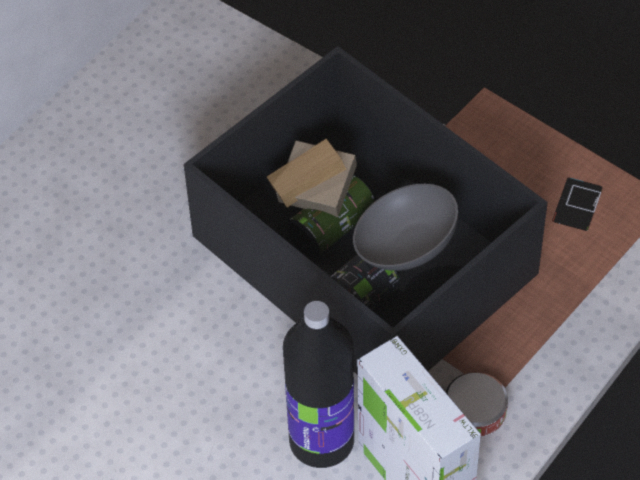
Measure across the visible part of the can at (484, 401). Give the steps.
Physical size ~ 8.7 cm
Edge pixels: (462, 374), (502, 423)
Apparent size = sqrt((502 - 462)**2 + (423 - 374)**2) = 63 px
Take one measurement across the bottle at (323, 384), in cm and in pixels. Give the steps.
Physical size ~ 8.6 cm
Edge pixels: (285, 384), (353, 384)
Apparent size = 353 - 285 = 68 px
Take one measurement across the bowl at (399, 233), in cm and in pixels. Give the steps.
Physical size ~ 14.6 cm
Edge pixels: (370, 263), (444, 189)
Apparent size = sqrt((444 - 370)**2 + (263 - 189)**2) = 105 px
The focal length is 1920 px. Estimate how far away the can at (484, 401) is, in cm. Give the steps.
Depth = focal length * physical size / apparent size = 1920 * 8.7 / 63 = 265.1 cm
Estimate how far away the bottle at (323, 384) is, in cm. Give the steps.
Depth = focal length * physical size / apparent size = 1920 * 8.6 / 68 = 242.8 cm
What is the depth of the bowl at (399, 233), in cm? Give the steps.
Depth = focal length * physical size / apparent size = 1920 * 14.6 / 105 = 267.0 cm
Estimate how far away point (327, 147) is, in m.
2.712
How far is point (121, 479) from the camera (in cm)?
254.7
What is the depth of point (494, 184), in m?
2.647
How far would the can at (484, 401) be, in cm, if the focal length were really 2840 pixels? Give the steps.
Depth = focal length * physical size / apparent size = 2840 * 8.7 / 63 = 392.2 cm
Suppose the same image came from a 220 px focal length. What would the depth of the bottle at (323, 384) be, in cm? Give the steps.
Depth = focal length * physical size / apparent size = 220 * 8.6 / 68 = 27.8 cm
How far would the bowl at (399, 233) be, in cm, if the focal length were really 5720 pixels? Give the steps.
Depth = focal length * physical size / apparent size = 5720 * 14.6 / 105 = 795.4 cm
